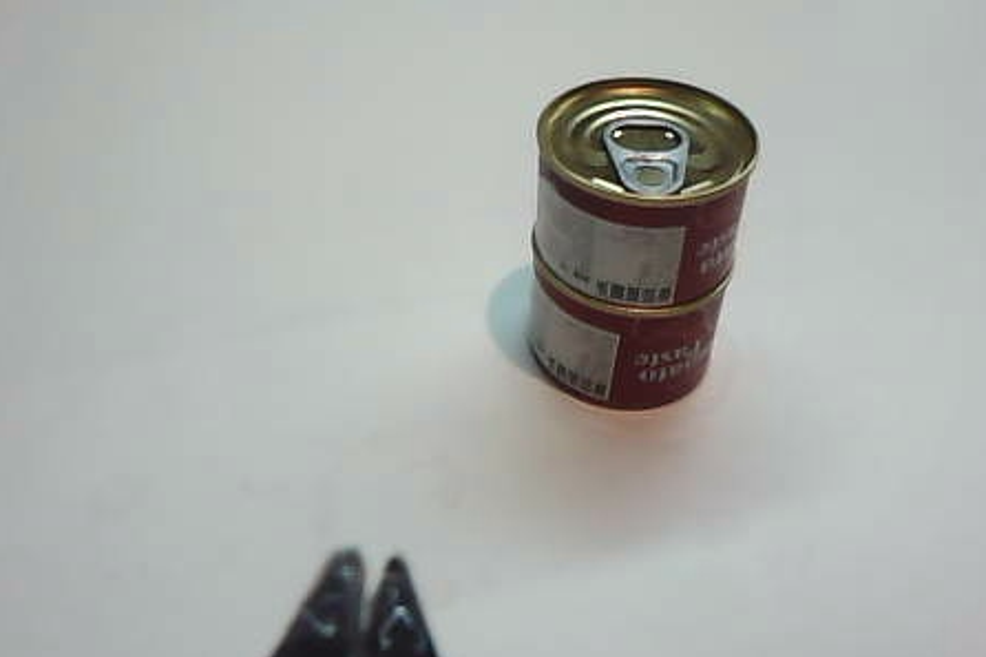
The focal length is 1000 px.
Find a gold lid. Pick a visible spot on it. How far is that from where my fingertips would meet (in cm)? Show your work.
Where the fingertips would meet: at (369, 595), depth ≈ 9.5 cm
Gold lid: at (657, 118), depth ≈ 24.7 cm
Ahead = object depth − fingertip depth = 24.7 − 9.5 = 15.2 cm
Right of the fingertips ≈ 5.6 cm
Down from the fingertips ≈ -5.6 cm
Total distance = √(ahead² + right² + down²) = √(15.2² + 5.6² + (-5.6)²) = 17.1 cm
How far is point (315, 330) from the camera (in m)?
0.298
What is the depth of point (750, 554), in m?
0.240
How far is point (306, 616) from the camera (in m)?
0.226
